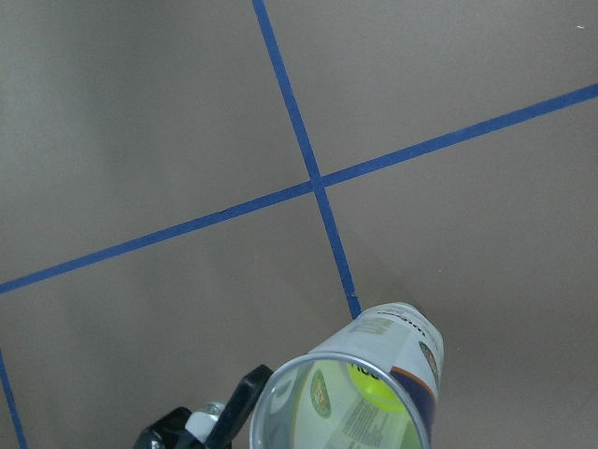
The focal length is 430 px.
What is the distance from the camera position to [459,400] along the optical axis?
366 mm

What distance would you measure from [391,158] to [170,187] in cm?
21.2

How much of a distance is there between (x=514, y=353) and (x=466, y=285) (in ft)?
0.217

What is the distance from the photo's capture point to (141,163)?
42.6 cm

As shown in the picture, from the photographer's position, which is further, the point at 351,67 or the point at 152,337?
the point at 152,337

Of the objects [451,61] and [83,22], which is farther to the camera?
[83,22]

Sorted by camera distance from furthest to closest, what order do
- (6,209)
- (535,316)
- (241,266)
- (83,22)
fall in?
(6,209)
(83,22)
(241,266)
(535,316)

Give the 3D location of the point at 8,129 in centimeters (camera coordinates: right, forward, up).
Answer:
(-31.2, 46.1, 10.0)

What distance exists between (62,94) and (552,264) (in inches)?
19.17

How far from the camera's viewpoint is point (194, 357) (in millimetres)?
422

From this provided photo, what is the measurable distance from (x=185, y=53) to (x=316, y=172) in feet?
0.561

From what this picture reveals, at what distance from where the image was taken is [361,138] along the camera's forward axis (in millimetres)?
376

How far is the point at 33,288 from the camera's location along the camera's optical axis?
0.463 meters

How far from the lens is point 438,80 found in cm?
35.9

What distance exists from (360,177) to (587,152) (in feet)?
0.582

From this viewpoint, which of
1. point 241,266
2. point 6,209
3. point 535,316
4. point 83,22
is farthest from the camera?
point 6,209

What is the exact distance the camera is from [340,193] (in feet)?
1.252

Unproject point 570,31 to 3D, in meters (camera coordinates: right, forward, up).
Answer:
(0.212, 0.335, 0.150)

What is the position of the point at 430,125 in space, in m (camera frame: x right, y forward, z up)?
(0.110, 0.362, 0.082)

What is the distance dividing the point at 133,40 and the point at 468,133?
327 mm

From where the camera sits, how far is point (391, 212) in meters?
0.372

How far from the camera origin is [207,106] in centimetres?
40.7

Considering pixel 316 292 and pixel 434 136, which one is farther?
pixel 316 292
